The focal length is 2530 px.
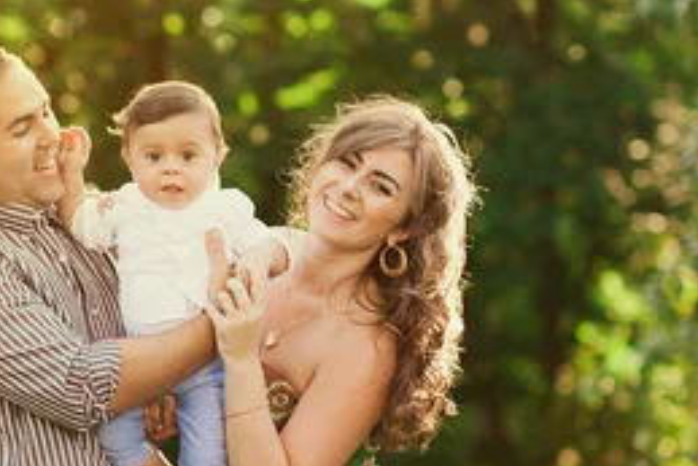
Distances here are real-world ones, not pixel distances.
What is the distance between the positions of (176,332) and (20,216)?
34cm

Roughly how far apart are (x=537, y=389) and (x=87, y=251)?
1503cm

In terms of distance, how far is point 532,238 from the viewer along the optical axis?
1681 cm

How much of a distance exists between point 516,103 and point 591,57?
2.64ft

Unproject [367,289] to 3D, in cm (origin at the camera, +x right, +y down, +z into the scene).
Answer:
(3, 10, 427)

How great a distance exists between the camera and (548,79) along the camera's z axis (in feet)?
56.2

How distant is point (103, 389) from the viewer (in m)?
3.87

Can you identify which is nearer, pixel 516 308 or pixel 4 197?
pixel 4 197

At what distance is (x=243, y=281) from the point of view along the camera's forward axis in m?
3.96

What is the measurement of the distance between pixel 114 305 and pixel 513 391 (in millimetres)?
14864

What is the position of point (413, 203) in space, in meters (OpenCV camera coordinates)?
(0.11, -0.05, 4.23)

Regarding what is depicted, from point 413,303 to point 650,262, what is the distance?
1337cm

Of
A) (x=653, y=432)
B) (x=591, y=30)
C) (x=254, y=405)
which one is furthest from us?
(x=591, y=30)

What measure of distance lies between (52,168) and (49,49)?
1281 centimetres

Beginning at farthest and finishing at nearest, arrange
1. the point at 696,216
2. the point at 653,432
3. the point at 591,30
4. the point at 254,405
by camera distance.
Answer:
the point at 591,30, the point at 653,432, the point at 696,216, the point at 254,405

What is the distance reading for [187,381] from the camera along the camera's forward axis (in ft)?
13.6

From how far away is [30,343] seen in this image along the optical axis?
3.85 m

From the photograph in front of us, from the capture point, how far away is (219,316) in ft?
12.9

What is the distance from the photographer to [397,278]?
4.25m

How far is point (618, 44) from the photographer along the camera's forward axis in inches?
706

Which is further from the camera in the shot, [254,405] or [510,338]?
[510,338]

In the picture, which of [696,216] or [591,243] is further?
[591,243]

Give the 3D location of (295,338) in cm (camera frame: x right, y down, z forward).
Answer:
(-9, 18, 425)
